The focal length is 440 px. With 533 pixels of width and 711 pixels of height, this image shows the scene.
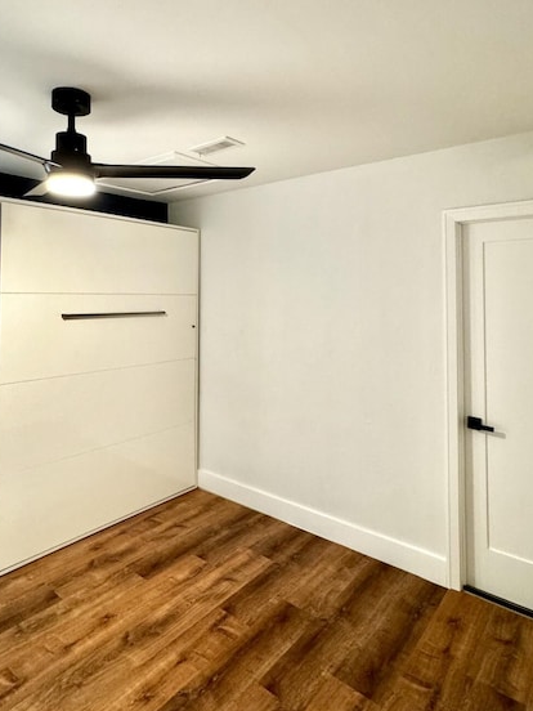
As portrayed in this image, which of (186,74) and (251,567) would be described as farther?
(251,567)

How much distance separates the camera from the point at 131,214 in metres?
3.79

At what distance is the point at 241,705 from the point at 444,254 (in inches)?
91.5

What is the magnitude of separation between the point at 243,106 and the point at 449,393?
6.24 ft

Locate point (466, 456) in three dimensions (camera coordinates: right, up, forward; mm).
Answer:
(1135, -542, 2720)

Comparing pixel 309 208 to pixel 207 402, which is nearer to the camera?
pixel 309 208

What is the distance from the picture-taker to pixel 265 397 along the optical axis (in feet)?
11.5

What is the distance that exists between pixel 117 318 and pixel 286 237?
1379 mm

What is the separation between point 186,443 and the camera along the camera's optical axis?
12.8ft

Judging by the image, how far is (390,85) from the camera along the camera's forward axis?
5.48 feet

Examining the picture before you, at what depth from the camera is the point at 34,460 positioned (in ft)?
9.42

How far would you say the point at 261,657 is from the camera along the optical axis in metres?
2.32

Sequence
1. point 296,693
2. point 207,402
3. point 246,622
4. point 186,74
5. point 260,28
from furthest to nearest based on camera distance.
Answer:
point 207,402 > point 246,622 > point 296,693 > point 186,74 > point 260,28

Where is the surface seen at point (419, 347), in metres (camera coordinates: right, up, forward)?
(0.91, 0.08, 2.72)

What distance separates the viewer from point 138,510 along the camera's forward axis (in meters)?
3.59

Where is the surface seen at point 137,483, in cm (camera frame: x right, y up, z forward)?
(-99, -93, 353)

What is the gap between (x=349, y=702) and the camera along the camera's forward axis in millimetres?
2106

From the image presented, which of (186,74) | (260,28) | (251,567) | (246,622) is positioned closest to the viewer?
(260,28)

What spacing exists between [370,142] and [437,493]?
205 centimetres

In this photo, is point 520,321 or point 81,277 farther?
point 81,277

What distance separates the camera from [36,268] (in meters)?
2.69

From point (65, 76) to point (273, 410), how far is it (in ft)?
8.44

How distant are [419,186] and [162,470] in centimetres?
284
